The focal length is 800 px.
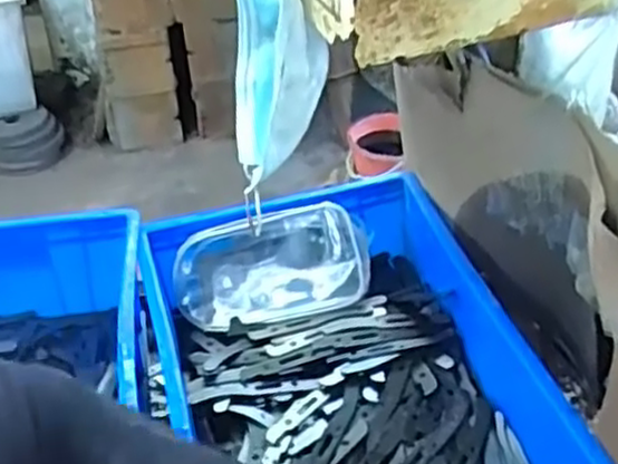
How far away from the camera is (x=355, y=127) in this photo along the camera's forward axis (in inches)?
79.75

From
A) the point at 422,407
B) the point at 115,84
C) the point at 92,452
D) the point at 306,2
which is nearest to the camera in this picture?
the point at 92,452

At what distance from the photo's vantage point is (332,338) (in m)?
0.767

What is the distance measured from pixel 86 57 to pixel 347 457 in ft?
6.384

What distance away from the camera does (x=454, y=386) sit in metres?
0.722

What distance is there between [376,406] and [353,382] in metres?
0.033

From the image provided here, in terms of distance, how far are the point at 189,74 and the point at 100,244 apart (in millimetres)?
1332

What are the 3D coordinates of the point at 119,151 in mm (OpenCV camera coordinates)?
(-541, -231, 2256)

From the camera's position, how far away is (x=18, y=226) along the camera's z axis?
81.6cm

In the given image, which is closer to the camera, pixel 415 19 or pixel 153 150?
pixel 415 19

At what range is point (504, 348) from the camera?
0.707 meters

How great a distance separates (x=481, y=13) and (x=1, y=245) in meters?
0.559

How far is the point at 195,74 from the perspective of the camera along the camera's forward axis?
7.187ft

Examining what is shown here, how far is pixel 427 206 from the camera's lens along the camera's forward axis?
2.680ft

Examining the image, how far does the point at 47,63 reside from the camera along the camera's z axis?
245.1 cm

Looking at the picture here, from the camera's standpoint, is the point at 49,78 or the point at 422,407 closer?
the point at 422,407

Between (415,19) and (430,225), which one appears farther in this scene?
(430,225)

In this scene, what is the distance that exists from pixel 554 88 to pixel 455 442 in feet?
0.970

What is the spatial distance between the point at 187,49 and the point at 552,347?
157.0cm

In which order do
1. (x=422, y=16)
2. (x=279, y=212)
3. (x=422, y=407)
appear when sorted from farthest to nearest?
(x=279, y=212) > (x=422, y=407) > (x=422, y=16)

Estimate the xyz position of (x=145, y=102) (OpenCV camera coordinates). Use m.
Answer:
(-0.448, -0.356, 2.160)

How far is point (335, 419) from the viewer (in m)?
0.701

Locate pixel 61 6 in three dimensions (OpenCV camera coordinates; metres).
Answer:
(-0.696, -0.637, 2.203)
